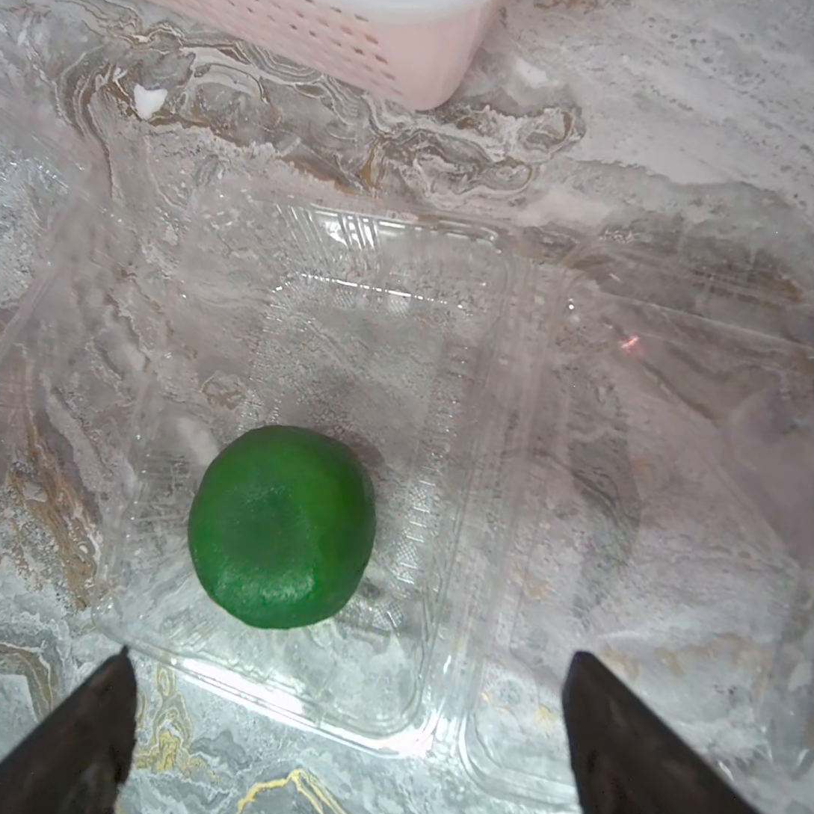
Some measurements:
- How wide do my fingers need to spread to hold the green fruit located at (284, 509)? Roughly is fine.
- 7 centimetres
- Estimate depth: the green fruit located at (284, 509). Roughly is fine.
- 17 centimetres
